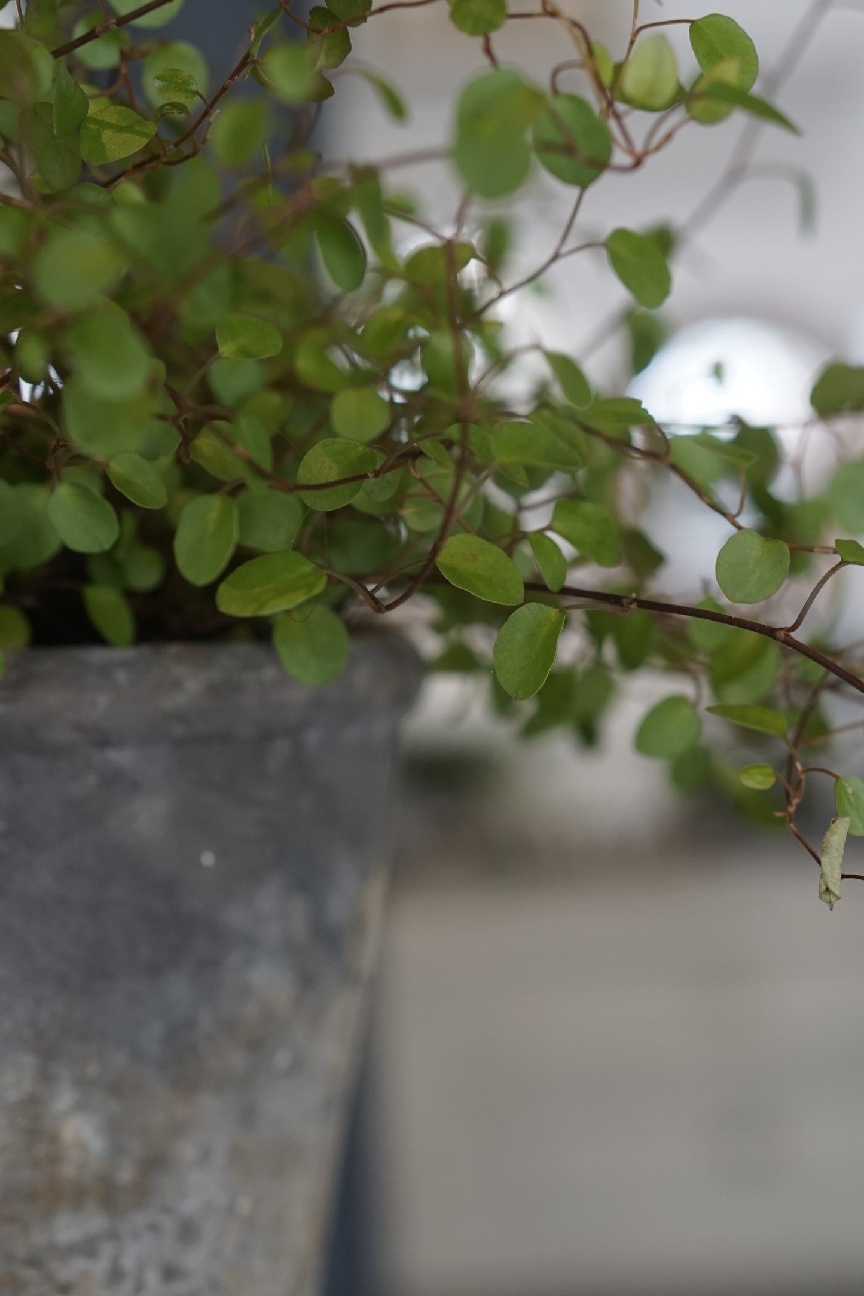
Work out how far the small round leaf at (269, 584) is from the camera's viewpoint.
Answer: Approx. 226mm.
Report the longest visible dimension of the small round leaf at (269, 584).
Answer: Approx. 16mm.
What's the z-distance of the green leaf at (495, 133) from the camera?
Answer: Approx. 176mm.
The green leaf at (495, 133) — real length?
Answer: Approx. 15mm.
